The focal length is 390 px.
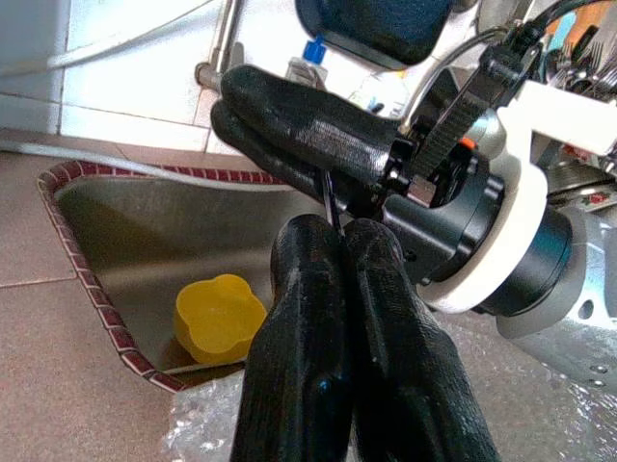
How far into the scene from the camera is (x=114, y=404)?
0.187 metres

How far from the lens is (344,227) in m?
0.104

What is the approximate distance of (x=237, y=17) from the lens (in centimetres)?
51.2

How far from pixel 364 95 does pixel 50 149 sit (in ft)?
1.632

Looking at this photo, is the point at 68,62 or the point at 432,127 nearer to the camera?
the point at 432,127

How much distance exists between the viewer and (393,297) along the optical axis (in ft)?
0.221

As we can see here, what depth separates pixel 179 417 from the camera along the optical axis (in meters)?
0.170

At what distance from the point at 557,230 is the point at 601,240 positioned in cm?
1.9

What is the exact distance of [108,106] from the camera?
0.460 meters

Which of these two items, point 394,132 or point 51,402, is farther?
point 51,402

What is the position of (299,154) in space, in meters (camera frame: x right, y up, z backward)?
(-0.004, 0.027, -0.132)

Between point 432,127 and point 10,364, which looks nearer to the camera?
point 432,127

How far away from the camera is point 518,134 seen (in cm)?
15.4

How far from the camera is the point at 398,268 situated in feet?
0.252

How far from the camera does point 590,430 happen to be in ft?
0.930

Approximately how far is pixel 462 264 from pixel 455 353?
0.075m

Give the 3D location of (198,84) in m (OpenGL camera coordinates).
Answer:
(-0.151, 0.201, -0.522)

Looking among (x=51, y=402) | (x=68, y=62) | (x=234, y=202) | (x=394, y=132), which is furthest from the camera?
(x=234, y=202)

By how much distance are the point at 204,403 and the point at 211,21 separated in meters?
0.477

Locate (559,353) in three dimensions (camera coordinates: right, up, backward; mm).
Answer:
(95, -46, -145)

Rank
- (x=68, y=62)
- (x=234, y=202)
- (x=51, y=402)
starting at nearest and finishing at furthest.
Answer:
1. (x=51, y=402)
2. (x=68, y=62)
3. (x=234, y=202)

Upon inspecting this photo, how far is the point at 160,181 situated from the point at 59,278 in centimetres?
22.6

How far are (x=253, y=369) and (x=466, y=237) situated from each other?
0.300 feet
